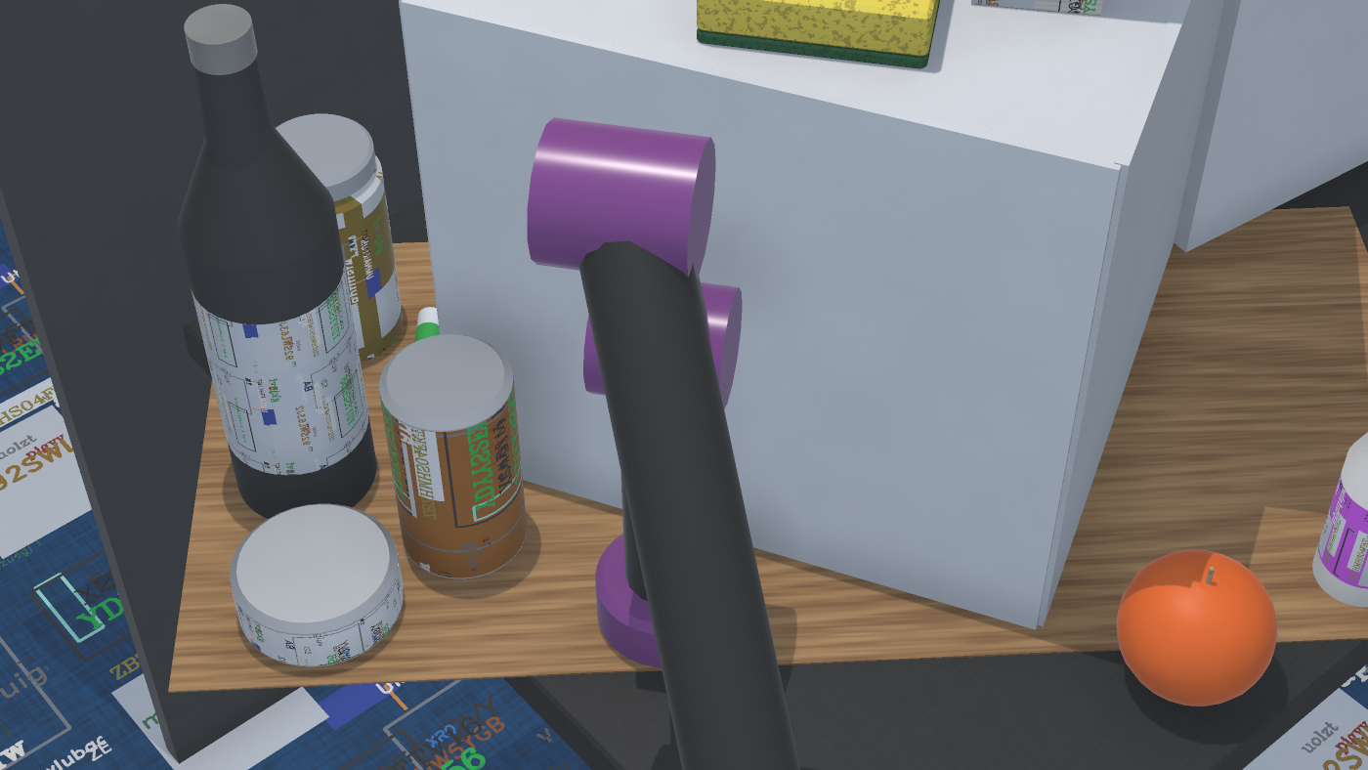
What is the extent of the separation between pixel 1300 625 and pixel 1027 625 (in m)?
0.140

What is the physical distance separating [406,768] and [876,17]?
112.3cm

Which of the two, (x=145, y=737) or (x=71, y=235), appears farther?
(x=145, y=737)

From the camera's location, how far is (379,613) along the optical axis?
1082 millimetres

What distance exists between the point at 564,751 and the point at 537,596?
31.13 inches

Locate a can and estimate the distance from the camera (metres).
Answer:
(317, 584), 1.081 metres

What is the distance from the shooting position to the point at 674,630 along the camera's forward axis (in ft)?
2.588

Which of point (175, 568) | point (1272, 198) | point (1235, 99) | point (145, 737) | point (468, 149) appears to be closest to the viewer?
point (468, 149)

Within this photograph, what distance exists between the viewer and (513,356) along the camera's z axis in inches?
43.52

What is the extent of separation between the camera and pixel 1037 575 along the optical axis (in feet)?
3.519

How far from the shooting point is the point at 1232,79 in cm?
120.5

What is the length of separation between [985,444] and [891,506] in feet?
0.249

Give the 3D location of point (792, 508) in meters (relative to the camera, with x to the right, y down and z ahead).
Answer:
(0.056, 0.063, 1.107)

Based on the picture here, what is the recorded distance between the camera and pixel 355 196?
3.784ft

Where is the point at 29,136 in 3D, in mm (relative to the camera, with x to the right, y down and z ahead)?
(-422, -160, 1391)

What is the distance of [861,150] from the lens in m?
0.925

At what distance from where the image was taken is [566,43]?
945 mm

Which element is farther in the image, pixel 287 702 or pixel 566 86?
pixel 287 702
